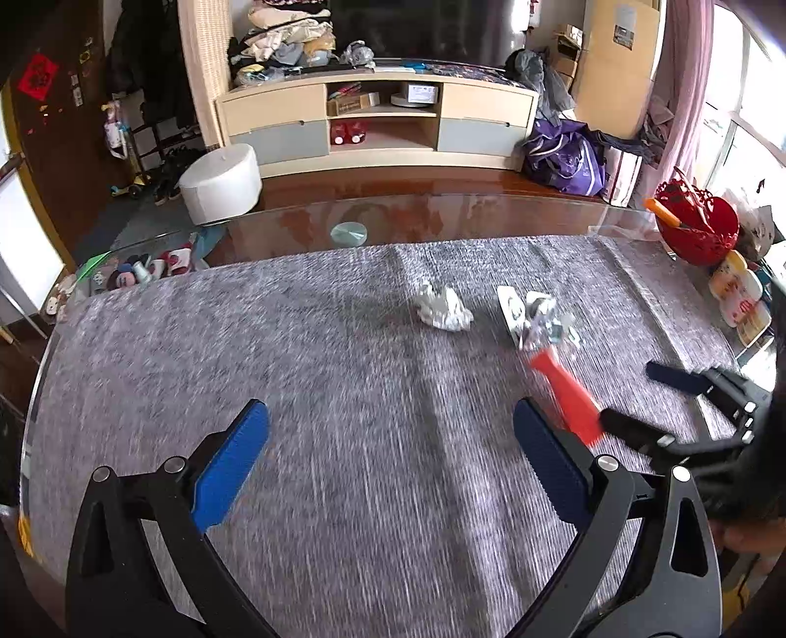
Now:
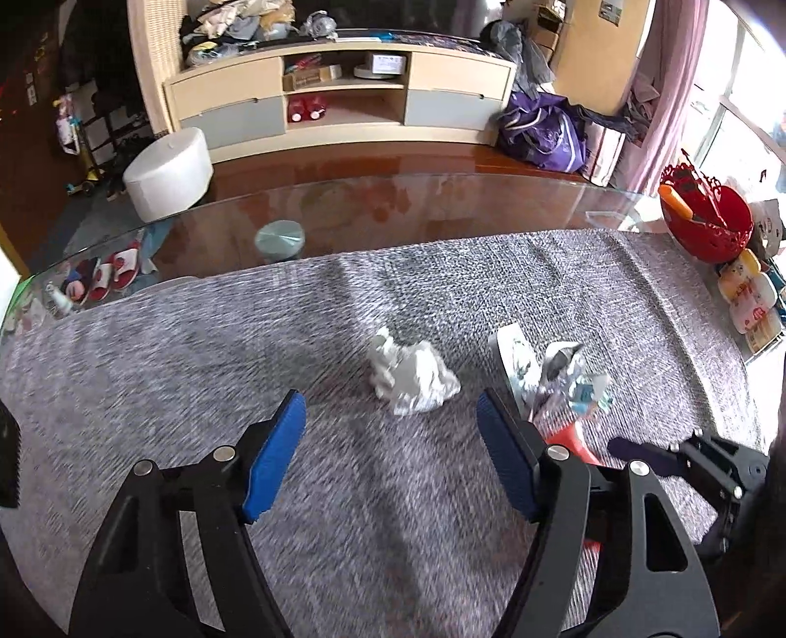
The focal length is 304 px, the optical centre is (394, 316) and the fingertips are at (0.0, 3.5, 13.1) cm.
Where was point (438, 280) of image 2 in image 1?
[461, 263]
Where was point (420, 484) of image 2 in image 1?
[447, 379]
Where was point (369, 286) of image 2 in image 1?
[415, 264]
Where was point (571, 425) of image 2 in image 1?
[548, 348]
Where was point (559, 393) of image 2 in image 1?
[539, 327]
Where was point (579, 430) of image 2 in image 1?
[555, 353]
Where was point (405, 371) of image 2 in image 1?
[439, 301]
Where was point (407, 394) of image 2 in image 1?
[440, 312]
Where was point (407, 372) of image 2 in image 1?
[440, 300]
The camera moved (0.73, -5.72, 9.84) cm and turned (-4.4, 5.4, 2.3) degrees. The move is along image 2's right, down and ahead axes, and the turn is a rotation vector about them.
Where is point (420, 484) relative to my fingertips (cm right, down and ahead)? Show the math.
Match in image 1: (447, 379)
Lens distortion: too large to triangulate
Depth ≈ 14.1 cm
Right of the camera ≈ 1.4 cm
Down from the camera ≈ 8.8 cm
From the fingertips = (right, down, depth) - fingertips = (1.4, 8.8, 14.1) - (0.0, 3.5, 13.1) = (1.4, 5.3, 1.0) cm
Between the fingers? no
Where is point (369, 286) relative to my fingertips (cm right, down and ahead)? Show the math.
Match in image 1: (415, 264)
Lens distortion: small
With the camera's turn undone = (415, 264) rotated by (4.4, -5.4, -2.3) degrees = (384, 239)
Disparity in y = 239 - 286 = -47 px
Pixels from centre = 239 - 316 = -77 px
Depth = (focal length × move down - pixels from centre × move ahead) / disparity = (304 × (-5.72) - (-77) × 9.84) / (-47) = (-1738.88 - (-757.68)) / (-47) = -981.2 / (-47) = 20.9 cm
Right of the camera = (x - centre x) × depth / focal length = (369 - 394) × 20.9 / 304 = -1.7 cm
Down from the camera = (y - centre y) × depth / focal length = (286 - 316) × 20.9 / 304 = -2.1 cm
From the fingertips = (right, down, depth) - fingertips = (-1.7, -2.1, 20.9) - (0.0, 3.5, 13.1) = (-1.7, -5.6, 7.8) cm
Between the fingers? no
